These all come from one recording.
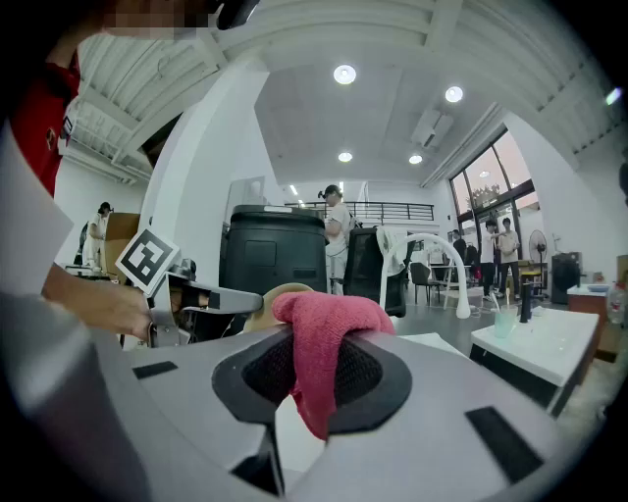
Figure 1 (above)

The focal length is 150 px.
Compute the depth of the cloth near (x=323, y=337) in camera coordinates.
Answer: It's 0.08 m away.
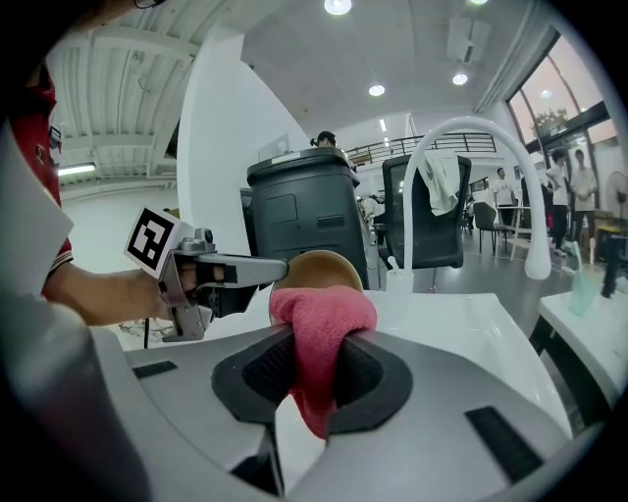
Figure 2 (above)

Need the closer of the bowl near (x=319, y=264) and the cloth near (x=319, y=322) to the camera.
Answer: The cloth.
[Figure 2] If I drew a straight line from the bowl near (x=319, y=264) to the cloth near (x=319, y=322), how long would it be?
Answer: Around 0.11 m, point to point.
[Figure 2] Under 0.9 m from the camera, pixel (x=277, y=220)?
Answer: Yes
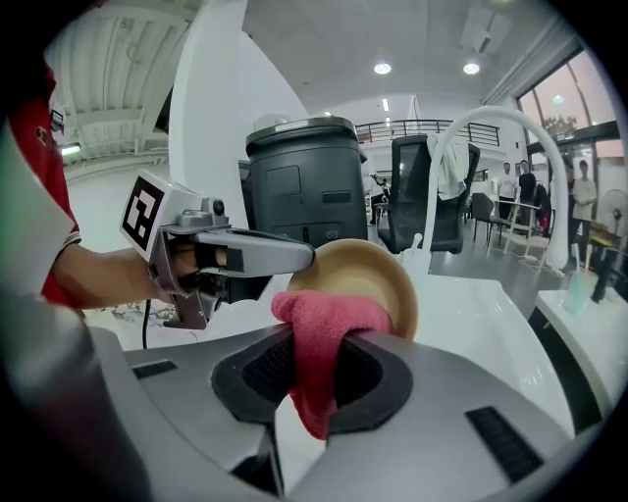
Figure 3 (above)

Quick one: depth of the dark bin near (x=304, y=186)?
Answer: 0.59 m from the camera.
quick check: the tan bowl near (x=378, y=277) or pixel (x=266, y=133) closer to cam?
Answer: The tan bowl near (x=378, y=277) is closer.
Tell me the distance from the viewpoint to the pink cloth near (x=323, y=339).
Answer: It's 0.08 m away.
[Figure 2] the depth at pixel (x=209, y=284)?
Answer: Close to 0.14 m.
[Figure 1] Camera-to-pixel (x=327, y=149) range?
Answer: The camera is 4.74 m from pixel (x=327, y=149).
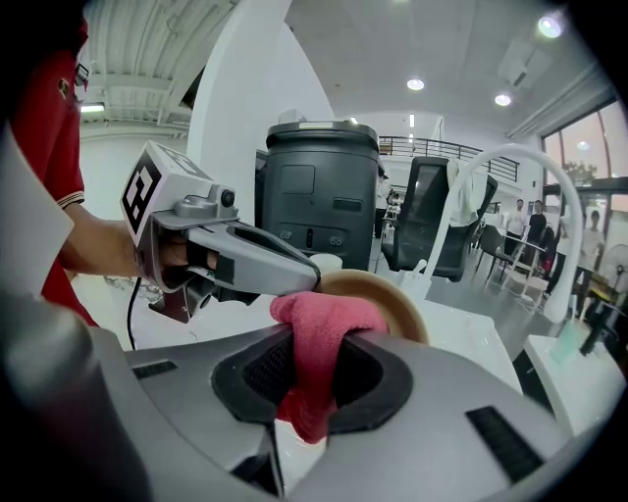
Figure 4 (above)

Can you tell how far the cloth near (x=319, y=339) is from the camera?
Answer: I'd estimate 0.08 m.
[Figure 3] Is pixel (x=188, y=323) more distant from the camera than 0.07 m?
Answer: Yes
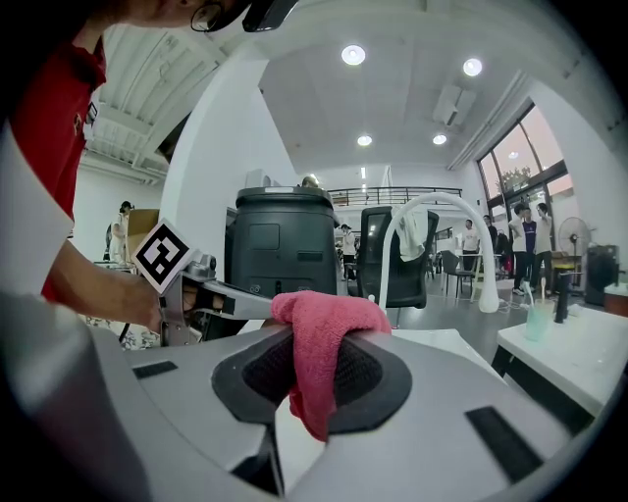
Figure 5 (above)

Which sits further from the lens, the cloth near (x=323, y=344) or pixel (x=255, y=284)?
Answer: Looks like pixel (x=255, y=284).
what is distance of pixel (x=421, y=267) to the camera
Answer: About 0.84 m.
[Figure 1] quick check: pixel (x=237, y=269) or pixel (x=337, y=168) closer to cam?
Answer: Pixel (x=237, y=269) is closer to the camera.
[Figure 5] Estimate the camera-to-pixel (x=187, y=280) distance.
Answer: Approximately 0.13 m.
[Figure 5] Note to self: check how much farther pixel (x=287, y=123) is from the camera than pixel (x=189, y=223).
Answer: About 3.39 m.
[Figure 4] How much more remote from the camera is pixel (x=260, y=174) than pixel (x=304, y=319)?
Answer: Just about 0.71 m.
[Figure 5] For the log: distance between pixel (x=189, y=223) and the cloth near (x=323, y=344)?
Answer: Close to 0.64 m.
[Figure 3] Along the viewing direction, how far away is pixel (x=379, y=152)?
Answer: 3.85 m.
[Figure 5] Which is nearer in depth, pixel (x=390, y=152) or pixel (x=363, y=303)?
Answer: Looks like pixel (x=363, y=303).
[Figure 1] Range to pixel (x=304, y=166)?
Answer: About 5.54 m.
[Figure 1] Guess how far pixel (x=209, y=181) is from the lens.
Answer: The camera is 0.52 m from pixel (x=209, y=181).
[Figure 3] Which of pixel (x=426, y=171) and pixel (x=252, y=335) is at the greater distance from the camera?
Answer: It's pixel (x=426, y=171).
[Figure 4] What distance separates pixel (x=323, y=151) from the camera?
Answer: Roughly 0.53 m from the viewpoint.
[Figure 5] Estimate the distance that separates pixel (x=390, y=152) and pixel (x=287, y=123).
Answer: Approximately 3.81 m.
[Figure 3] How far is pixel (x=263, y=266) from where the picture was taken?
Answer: Roughly 0.12 m from the viewpoint.
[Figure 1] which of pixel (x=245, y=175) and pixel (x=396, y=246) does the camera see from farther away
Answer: Pixel (x=245, y=175) is deeper.
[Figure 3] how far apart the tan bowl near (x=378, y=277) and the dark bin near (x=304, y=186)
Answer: About 0.54 m.
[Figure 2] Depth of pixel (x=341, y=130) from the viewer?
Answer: That's 4.41 m.
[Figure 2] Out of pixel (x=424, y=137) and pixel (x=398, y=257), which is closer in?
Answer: That's pixel (x=424, y=137).
